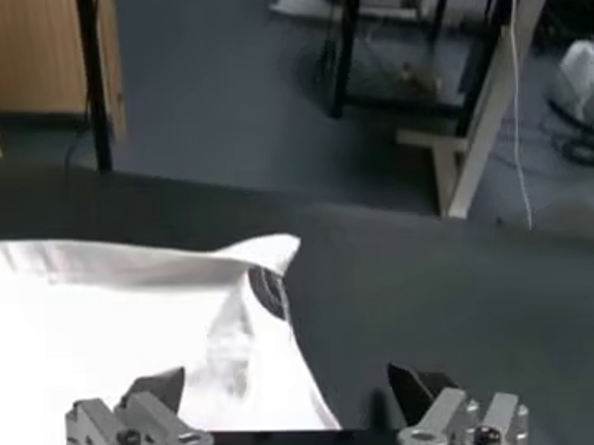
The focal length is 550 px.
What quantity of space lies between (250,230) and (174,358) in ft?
0.274

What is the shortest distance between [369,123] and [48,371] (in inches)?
81.17

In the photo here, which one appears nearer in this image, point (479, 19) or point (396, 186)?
point (396, 186)

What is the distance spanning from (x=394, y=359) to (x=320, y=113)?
205.3 cm

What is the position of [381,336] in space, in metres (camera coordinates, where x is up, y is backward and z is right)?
(-0.052, -0.248, 0.038)

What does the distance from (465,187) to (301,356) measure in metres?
1.434

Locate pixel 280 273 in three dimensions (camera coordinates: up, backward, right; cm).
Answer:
(-2.5, -26.0, -0.8)

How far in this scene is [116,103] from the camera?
181.9 centimetres

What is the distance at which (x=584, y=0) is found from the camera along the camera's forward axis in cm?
324.3

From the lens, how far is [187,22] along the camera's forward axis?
114.26 inches

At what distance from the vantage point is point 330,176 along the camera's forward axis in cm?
186.9

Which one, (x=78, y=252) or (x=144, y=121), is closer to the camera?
(x=78, y=252)

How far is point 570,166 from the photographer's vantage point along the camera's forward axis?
2.099 m

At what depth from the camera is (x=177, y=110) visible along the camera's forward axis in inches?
83.98

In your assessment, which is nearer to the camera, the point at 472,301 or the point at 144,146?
the point at 472,301

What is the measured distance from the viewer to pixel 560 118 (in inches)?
95.05

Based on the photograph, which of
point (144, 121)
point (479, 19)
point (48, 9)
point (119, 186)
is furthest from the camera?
point (479, 19)

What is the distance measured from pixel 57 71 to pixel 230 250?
1.664 m

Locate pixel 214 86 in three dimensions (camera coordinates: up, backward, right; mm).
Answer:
(576, -2338, -356)

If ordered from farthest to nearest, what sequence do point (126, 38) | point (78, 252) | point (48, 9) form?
point (126, 38)
point (48, 9)
point (78, 252)

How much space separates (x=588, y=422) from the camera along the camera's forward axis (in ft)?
0.738

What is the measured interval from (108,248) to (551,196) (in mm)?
1941

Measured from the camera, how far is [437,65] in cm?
277.4
